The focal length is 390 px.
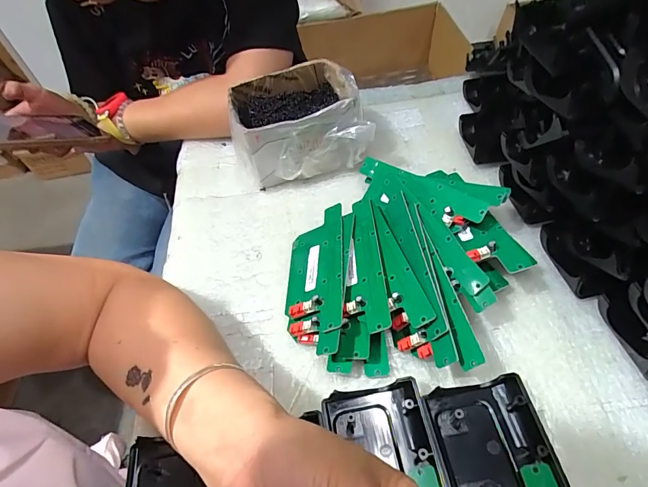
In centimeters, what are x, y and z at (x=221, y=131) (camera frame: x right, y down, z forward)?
(-12.2, -13.4, 47.4)

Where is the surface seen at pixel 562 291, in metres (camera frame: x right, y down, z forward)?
(0.200, 0.040, 0.331)

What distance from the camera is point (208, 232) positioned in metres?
0.402

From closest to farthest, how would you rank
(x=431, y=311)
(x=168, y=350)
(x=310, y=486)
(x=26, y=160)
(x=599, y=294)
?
(x=310, y=486), (x=168, y=350), (x=431, y=311), (x=599, y=294), (x=26, y=160)

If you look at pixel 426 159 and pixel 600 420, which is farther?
pixel 426 159

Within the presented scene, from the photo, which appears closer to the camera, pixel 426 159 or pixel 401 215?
pixel 401 215

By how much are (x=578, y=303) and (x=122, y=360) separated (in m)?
0.348

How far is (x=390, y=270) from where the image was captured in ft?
1.046

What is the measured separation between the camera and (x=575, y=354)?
0.983 ft

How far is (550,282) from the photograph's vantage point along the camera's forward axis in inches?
13.27

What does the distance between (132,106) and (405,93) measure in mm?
348

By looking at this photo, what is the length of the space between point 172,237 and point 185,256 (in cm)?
3.1

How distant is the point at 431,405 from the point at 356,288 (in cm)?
10.1

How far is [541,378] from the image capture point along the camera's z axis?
290mm

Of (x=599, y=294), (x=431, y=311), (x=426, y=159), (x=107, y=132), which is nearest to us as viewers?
(x=431, y=311)

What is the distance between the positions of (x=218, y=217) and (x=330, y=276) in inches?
6.09

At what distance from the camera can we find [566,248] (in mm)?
343

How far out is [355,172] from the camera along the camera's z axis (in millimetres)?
434

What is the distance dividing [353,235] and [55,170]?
5.680ft

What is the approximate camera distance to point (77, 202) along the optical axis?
1690 mm

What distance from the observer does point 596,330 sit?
0.307 m

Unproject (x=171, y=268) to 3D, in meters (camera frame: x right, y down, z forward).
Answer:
(-0.148, 0.024, 0.383)
